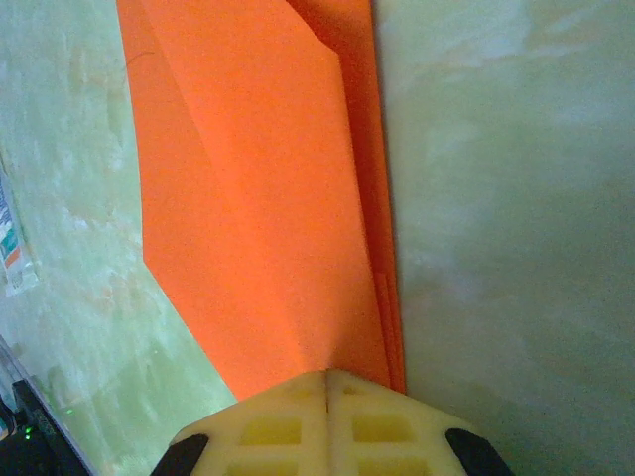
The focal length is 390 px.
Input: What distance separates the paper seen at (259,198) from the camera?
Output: about 3.6 inches
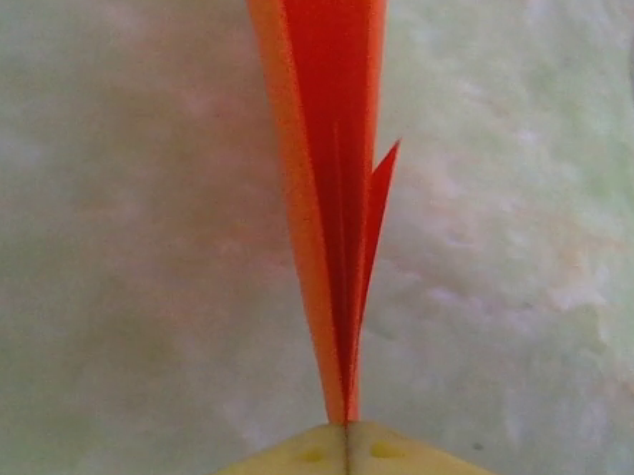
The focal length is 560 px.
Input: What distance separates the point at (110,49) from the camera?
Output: about 6.4 inches
